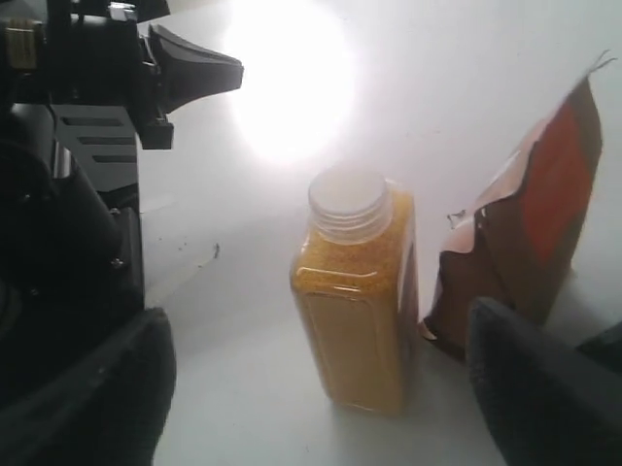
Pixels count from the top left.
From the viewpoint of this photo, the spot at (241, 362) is 354 mm away.
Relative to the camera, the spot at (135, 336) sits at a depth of 101 mm.
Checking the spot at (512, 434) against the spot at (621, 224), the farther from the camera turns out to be the spot at (621, 224).
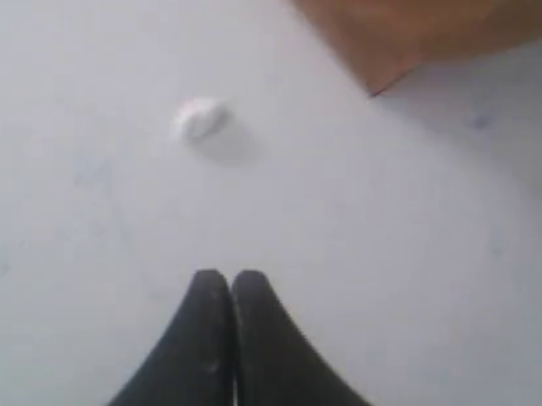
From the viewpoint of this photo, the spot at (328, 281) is 330 mm away.
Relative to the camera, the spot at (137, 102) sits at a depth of 327 mm.
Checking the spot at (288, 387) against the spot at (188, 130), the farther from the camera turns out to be the spot at (188, 130).
